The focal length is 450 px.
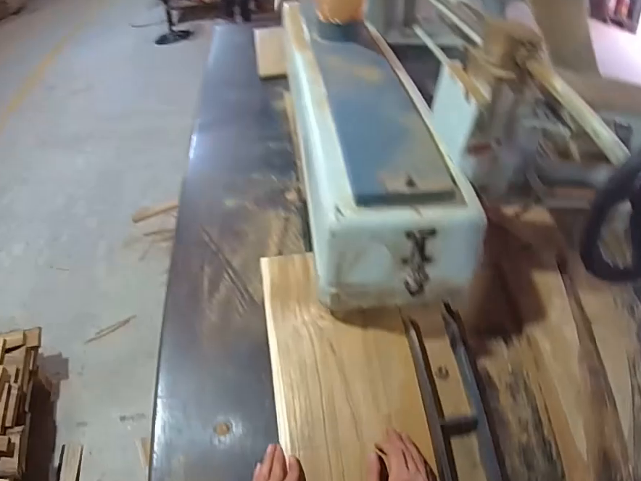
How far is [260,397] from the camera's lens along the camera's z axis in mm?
667

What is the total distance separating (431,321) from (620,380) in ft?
1.284

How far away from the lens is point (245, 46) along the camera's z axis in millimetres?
1578

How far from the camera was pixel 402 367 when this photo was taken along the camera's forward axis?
2.243ft

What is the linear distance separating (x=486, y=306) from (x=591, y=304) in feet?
0.788

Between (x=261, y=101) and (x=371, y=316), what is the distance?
0.820 metres

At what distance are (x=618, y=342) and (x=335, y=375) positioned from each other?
571 mm

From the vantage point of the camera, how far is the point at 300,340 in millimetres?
725

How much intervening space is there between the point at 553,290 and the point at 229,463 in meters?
0.661

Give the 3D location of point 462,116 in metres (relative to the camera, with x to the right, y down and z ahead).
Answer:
(0.223, -0.199, 0.657)

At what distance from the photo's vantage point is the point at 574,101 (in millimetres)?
470

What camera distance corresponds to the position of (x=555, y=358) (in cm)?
68.2

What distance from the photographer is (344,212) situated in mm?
629

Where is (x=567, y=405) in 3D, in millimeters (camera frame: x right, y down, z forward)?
(419, 251, 621)

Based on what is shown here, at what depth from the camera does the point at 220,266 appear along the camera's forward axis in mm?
850

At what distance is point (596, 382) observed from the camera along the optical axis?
0.632 metres

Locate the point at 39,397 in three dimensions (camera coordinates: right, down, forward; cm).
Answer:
(-107.3, 57.5, 138.2)
